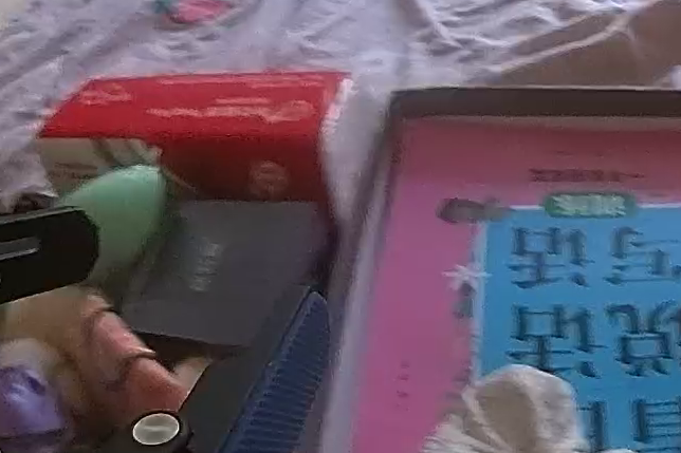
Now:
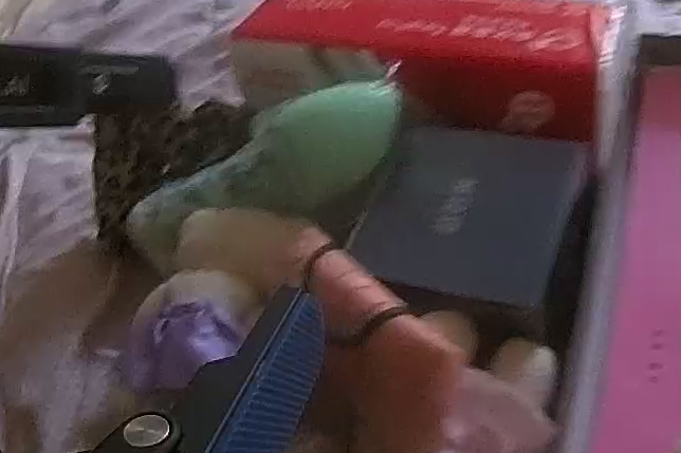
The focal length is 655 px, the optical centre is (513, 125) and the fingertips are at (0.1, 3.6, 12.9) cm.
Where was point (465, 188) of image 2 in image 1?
[215, 252]
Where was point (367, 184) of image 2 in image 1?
[142, 255]
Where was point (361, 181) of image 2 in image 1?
[138, 253]
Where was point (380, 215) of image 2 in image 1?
[155, 281]
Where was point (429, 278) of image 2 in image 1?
[184, 330]
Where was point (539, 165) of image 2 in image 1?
[277, 225]
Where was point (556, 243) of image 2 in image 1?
[294, 293]
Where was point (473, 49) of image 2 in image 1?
[221, 128]
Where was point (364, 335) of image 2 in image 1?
[122, 379]
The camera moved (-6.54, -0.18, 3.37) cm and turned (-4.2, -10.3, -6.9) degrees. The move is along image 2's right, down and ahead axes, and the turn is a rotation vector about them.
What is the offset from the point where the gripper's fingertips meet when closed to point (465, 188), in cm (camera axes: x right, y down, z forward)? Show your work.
Same point in image 1: (215, 252)
Lens distortion: too large to triangulate
Depth ≈ 24.0 cm
Right of the camera = (x - centre x) × depth / focal length = (465 - 513) × 24.0 / 655 = -1.8 cm
Down from the camera = (y - centre y) × depth / focal length = (188 - 125) × 24.0 / 655 = 2.3 cm
From the fingertips = (right, down, depth) - fingertips = (-1.8, 2.3, 24.0) - (0.1, 3.6, 12.9) = (-1.9, -1.3, 11.1) cm
If I closed now, would that point be between the fingertips? no
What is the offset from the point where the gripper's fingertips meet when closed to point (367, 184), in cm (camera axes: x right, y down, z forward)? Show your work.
Same point in image 1: (142, 255)
Lens distortion: too large to triangulate
Depth ≈ 24.7 cm
Right of the camera = (x - centre x) × depth / focal length = (367 - 513) × 24.7 / 655 = -5.5 cm
Down from the camera = (y - centre y) × depth / focal length = (184 - 125) × 24.7 / 655 = 2.2 cm
From the fingertips = (right, down, depth) - fingertips = (-5.5, 2.2, 24.7) - (0.1, 3.6, 12.9) = (-5.6, -1.4, 11.8) cm
If I closed now, would that point be between the fingertips? no
